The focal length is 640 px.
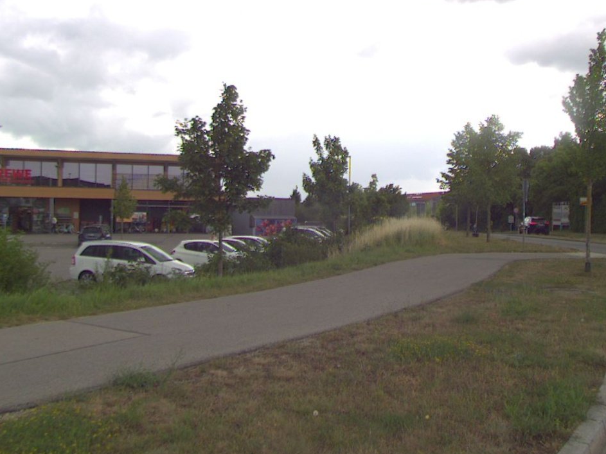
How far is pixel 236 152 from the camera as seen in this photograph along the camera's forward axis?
18077 mm

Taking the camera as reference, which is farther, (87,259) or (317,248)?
(317,248)

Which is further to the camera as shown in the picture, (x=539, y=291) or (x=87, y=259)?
(x=87, y=259)

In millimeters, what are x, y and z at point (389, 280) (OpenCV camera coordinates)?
(1703, 997, 12457)

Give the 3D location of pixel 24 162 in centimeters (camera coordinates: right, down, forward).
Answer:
(-2897, -653, 6705)

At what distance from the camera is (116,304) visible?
9264 mm

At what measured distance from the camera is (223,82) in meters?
18.8

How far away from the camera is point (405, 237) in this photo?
25.1 m

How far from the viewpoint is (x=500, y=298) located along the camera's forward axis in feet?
31.6

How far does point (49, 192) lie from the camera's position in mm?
59490

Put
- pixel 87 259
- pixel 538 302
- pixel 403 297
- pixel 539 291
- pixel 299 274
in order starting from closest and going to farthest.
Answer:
pixel 538 302
pixel 403 297
pixel 539 291
pixel 299 274
pixel 87 259

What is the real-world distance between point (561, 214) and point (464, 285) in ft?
219

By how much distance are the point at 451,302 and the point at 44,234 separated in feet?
179

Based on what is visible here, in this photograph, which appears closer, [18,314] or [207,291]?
[18,314]

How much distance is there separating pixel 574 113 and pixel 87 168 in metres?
72.4

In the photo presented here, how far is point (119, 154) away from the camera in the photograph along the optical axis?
66.9m

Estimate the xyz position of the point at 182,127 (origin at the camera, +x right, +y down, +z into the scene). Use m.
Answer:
(-3.68, -2.93, 19.52)

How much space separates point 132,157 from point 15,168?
12.1m

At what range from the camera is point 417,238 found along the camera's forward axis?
25.2 metres

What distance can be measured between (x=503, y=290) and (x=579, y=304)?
1630 millimetres

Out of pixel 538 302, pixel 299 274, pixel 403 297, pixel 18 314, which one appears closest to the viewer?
pixel 18 314

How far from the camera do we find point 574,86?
1380 centimetres

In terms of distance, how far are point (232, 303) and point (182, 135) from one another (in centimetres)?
1119
